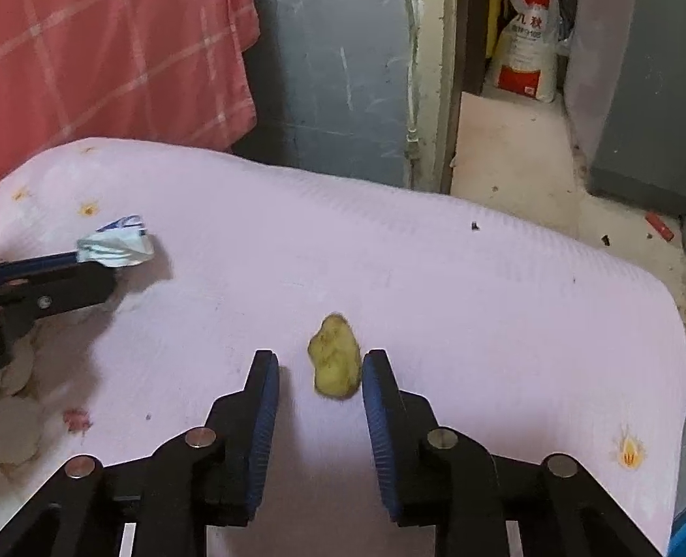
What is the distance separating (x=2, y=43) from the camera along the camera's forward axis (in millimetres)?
185

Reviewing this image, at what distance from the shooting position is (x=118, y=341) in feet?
0.466

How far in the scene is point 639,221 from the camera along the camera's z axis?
82.6 centimetres

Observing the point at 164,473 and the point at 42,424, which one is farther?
the point at 42,424

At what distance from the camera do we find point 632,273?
148 millimetres

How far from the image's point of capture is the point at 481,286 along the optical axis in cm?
14.5

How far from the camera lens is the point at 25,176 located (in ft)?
0.685

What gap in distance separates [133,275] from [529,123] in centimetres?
126.7

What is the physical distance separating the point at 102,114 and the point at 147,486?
38.3 cm

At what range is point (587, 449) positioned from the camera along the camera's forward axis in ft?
0.329

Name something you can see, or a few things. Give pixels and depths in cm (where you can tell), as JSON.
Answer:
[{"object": "grey appliance", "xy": [677, 39]}, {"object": "wrapper", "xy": [119, 244], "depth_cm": 14.2}, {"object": "red checked cloth", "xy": [25, 19], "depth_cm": 19.3}, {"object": "yellowish scrap", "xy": [335, 355], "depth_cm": 12.6}]

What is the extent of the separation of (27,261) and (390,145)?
0.566m

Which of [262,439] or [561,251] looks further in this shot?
[561,251]

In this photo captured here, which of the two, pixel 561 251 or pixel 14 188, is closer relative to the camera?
pixel 561 251

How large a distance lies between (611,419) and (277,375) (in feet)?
0.363

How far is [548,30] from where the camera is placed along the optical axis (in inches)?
39.99

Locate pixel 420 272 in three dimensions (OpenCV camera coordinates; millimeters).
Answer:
(29, -2, 151)

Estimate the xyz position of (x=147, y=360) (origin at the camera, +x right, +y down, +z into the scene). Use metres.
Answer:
(-0.072, 0.031, 0.135)
